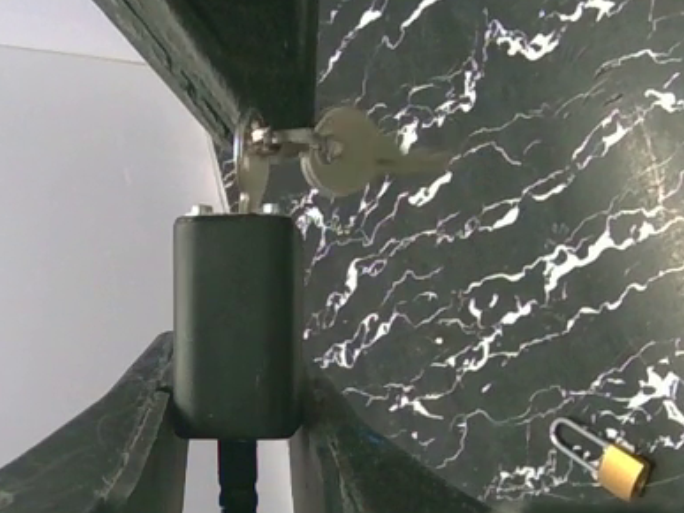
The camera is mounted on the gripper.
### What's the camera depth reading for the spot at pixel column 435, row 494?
82 mm

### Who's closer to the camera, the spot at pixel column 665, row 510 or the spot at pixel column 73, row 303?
the spot at pixel column 665, row 510

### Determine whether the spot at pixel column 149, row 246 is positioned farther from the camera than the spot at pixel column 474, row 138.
yes

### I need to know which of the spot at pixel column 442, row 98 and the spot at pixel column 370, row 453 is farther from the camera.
the spot at pixel column 442, row 98

